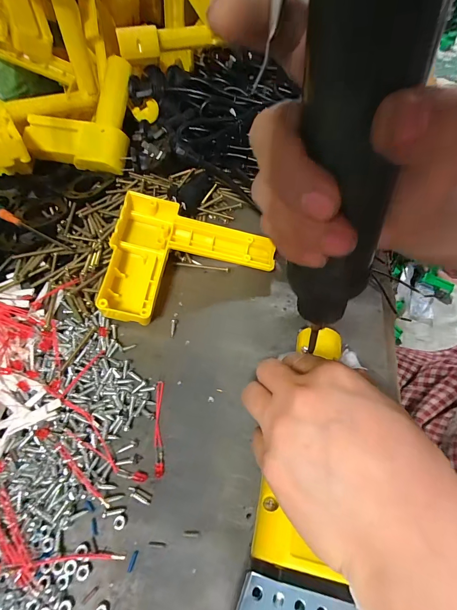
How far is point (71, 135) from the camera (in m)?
0.36
